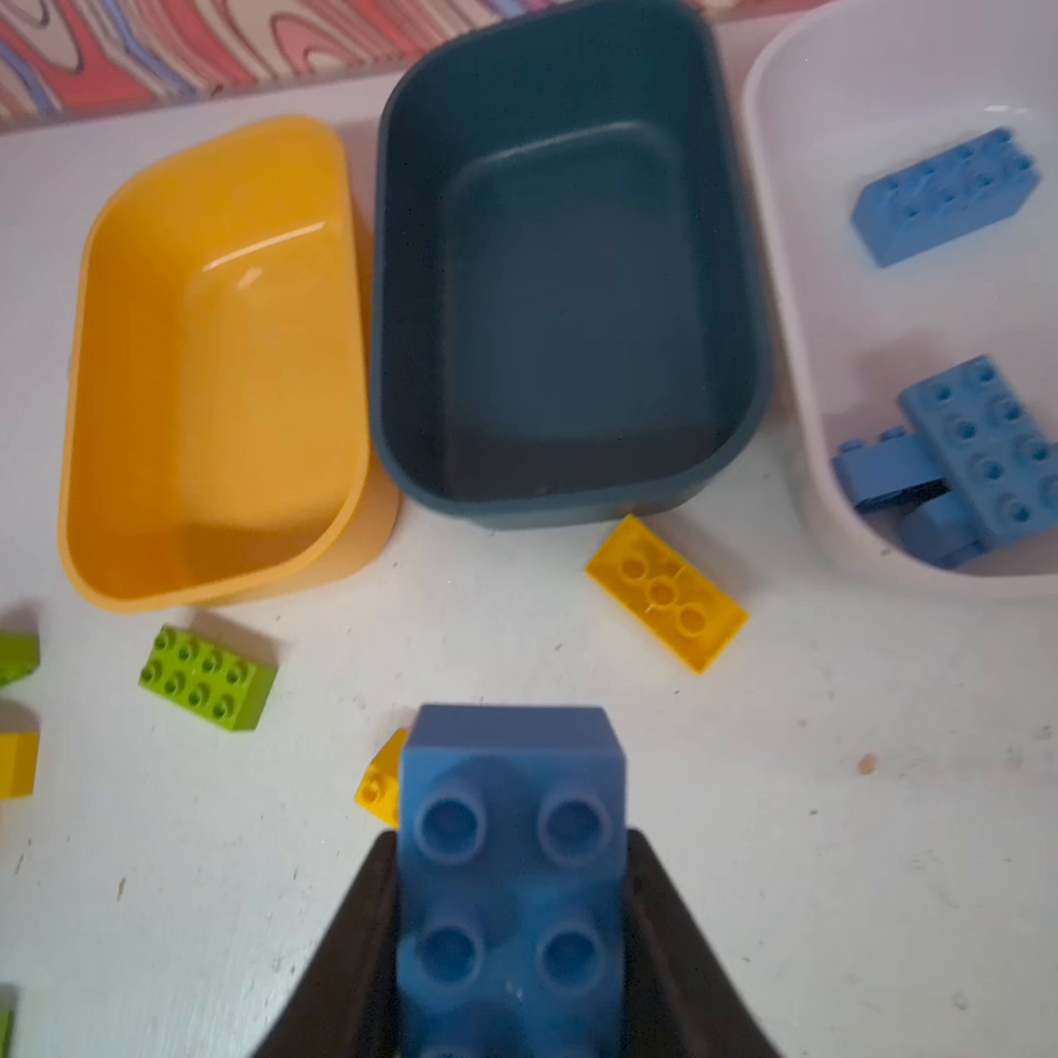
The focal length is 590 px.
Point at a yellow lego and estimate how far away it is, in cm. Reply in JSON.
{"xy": [665, 596], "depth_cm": 25.4}
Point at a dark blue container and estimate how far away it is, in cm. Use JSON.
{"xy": [387, 274], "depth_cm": 28.0}
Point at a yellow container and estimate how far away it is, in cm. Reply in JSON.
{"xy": [78, 367], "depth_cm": 31.1}
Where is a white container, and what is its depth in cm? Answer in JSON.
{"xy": [784, 271], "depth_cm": 22.8}
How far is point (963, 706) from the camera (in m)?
0.23
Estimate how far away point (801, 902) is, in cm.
23.1
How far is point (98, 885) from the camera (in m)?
0.31
